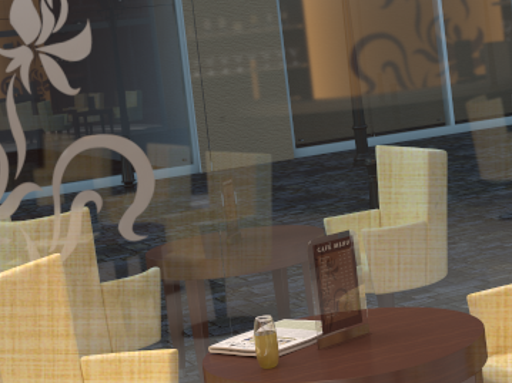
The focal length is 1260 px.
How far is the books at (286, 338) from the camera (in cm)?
399.0
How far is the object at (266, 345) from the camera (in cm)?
368.8
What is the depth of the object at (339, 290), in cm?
390.4
